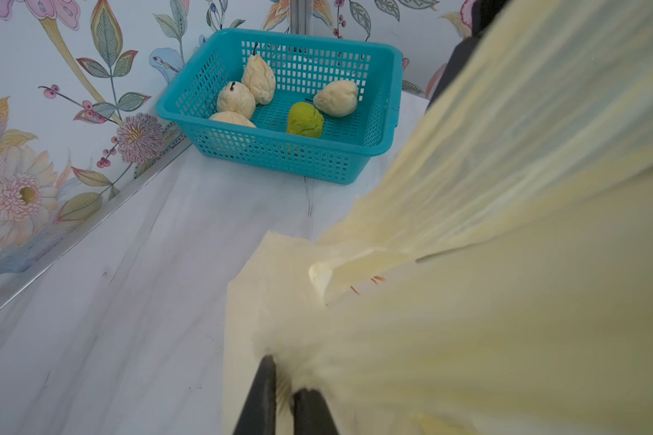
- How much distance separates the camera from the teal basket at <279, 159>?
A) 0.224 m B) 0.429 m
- B) 0.429 m
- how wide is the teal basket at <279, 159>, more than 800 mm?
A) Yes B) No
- B) No
